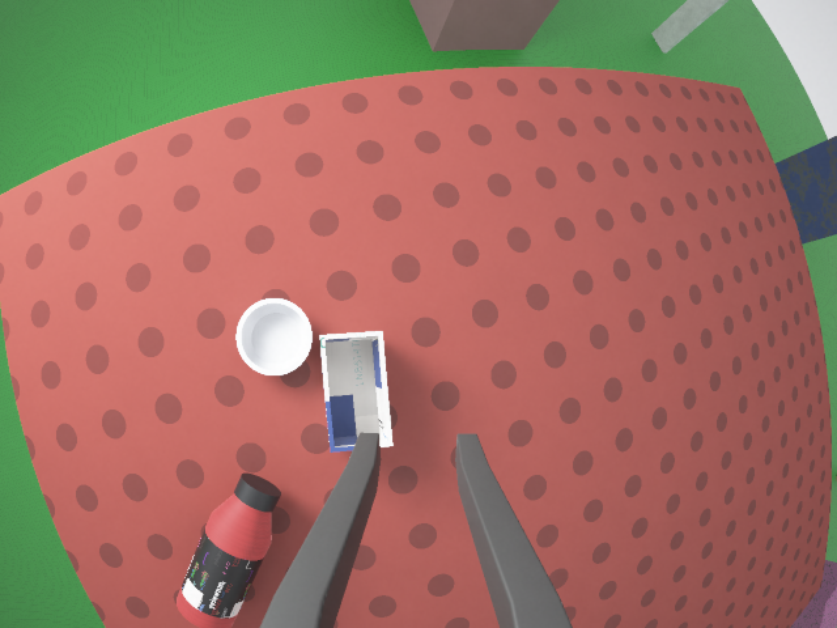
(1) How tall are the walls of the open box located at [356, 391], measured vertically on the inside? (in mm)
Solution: 36
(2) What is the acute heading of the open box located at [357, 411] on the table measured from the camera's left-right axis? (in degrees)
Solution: 85
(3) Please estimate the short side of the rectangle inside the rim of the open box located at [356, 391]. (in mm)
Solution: 34
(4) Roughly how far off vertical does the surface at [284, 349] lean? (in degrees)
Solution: 90
